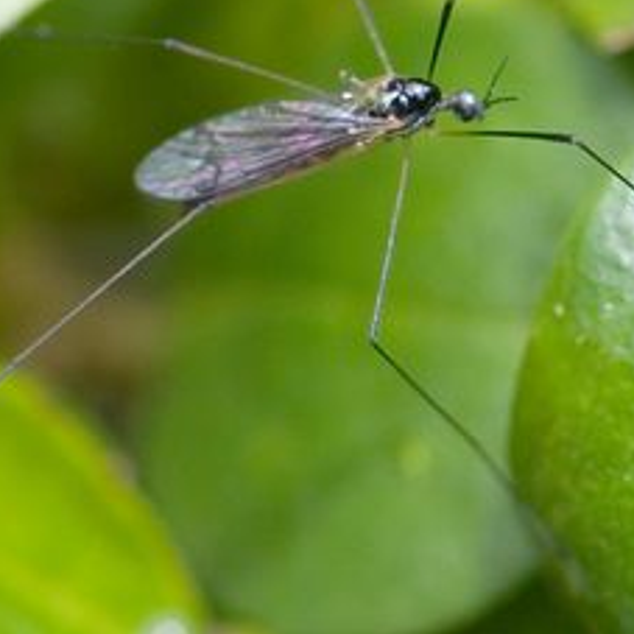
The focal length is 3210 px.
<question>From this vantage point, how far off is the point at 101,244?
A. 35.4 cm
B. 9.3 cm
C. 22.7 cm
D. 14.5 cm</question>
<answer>B</answer>
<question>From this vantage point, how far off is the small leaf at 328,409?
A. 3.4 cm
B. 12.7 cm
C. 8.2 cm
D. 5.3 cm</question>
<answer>C</answer>
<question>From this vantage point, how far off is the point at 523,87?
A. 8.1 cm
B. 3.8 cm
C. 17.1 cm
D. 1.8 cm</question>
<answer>A</answer>
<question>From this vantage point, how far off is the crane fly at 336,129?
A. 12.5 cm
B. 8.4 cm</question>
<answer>B</answer>
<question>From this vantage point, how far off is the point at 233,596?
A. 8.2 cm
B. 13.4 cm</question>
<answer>A</answer>
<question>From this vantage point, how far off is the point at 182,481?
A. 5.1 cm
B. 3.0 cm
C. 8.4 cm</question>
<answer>C</answer>
